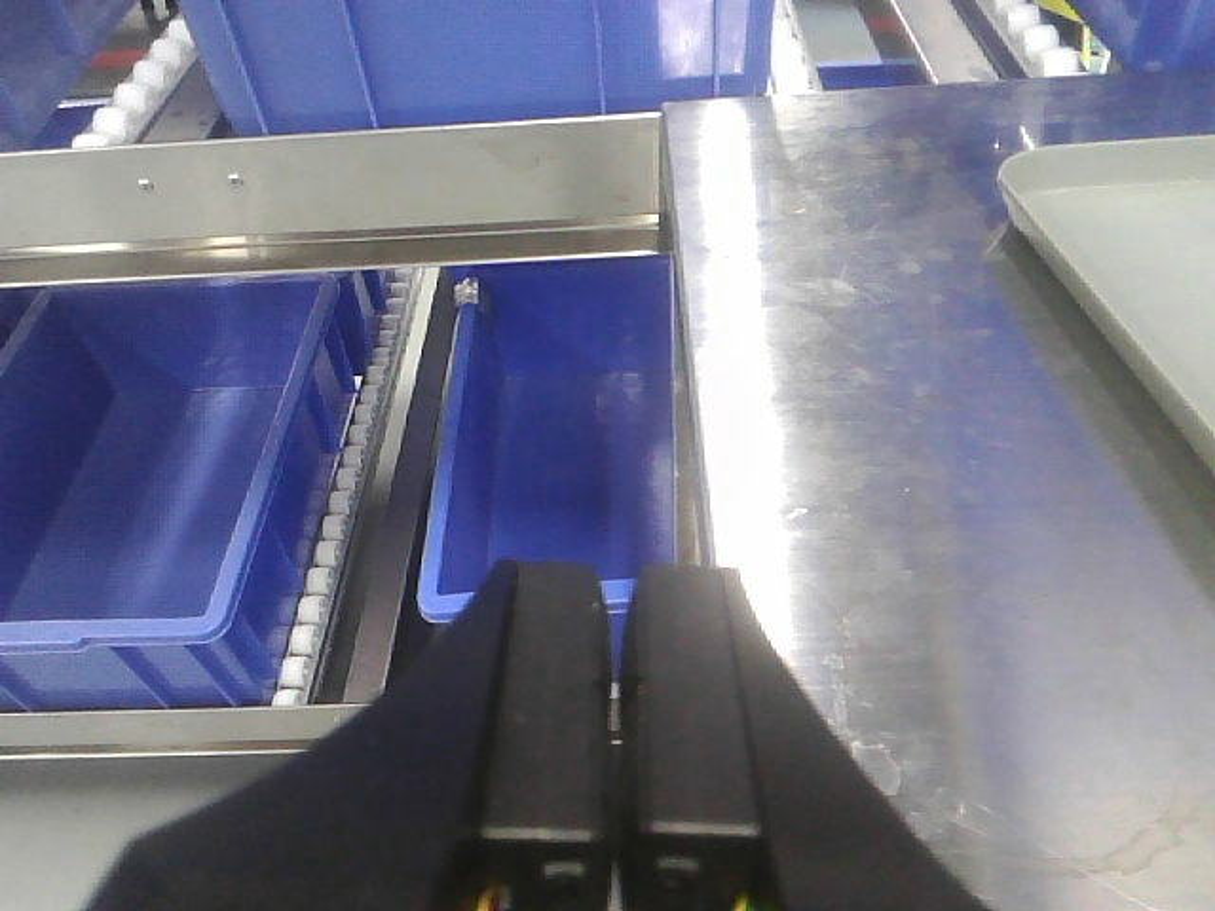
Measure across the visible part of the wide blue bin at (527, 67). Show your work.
Real size ≈ 31.2 cm
Endpoints: (207, 67), (767, 67)
Apparent size = 767 - 207 = 560 px
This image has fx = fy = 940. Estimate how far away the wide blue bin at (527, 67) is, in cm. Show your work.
Distance from the camera = focal length × real size / apparent size = 940 × 31.2 / 560 = 52.4 cm
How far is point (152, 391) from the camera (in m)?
1.145
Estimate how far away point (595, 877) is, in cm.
7.8
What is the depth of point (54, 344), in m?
1.043
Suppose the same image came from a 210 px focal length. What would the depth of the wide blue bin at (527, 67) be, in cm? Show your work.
Distance from the camera = focal length × real size / apparent size = 210 × 31.2 / 560 = 11.7 cm
